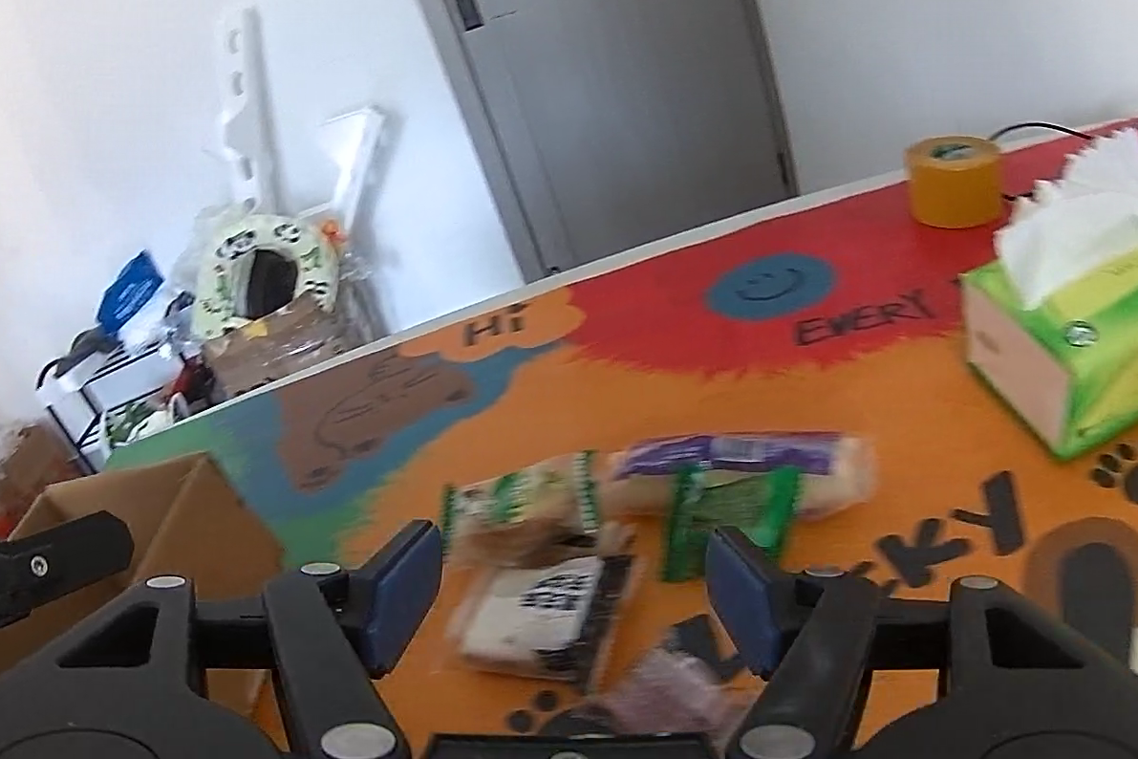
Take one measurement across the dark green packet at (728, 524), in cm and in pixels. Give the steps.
Physical size ≈ 5.3 cm
Opposite edges: (667, 524), (791, 525)
Size in pixels = sqrt((791 - 667)^2 + (525 - 524)^2) = 124 px
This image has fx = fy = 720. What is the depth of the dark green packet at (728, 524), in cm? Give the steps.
Distance from the camera = focal length * physical size / size in pixels = 720 * 5.3 / 124 = 30.8 cm
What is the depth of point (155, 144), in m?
1.754
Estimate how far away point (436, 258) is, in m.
2.041
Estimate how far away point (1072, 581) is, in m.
0.229
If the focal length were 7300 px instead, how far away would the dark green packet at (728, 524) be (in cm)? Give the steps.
Distance from the camera = focal length * physical size / size in pixels = 7300 * 5.3 / 124 = 312.0 cm
